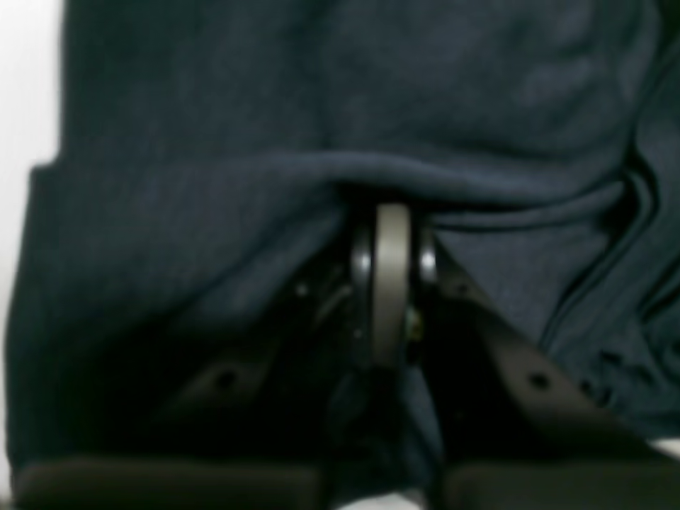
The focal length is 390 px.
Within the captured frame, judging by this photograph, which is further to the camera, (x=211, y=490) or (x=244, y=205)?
(x=244, y=205)

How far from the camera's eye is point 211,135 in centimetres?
9.8

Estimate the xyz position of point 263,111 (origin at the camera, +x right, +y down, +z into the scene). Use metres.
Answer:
(-0.018, -0.036, 0.099)

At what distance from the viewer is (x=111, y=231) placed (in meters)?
0.096

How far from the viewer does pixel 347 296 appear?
94 millimetres

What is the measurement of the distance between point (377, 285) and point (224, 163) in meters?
0.048

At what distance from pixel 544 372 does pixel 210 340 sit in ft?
0.264

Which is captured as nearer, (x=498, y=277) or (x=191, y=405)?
(x=191, y=405)

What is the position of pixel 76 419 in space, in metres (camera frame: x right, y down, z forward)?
(-0.067, 0.042, 0.105)

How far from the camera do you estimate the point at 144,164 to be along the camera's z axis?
0.095 meters

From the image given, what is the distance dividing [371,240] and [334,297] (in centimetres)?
1.9

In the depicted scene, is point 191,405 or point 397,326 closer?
point 191,405

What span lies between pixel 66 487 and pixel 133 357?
0.069 metres

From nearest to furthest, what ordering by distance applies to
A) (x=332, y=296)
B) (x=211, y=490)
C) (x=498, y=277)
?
(x=211, y=490) → (x=332, y=296) → (x=498, y=277)

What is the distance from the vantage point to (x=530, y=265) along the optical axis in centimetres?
12.4

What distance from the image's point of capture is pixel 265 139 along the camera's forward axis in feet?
0.329

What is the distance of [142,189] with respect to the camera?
96 mm

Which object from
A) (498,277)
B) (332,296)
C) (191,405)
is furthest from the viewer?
(498,277)

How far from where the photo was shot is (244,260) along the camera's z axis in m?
0.103

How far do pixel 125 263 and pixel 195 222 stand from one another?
0.019m

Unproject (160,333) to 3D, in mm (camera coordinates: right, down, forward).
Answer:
(-46, 21, 105)

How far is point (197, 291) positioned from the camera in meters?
0.102
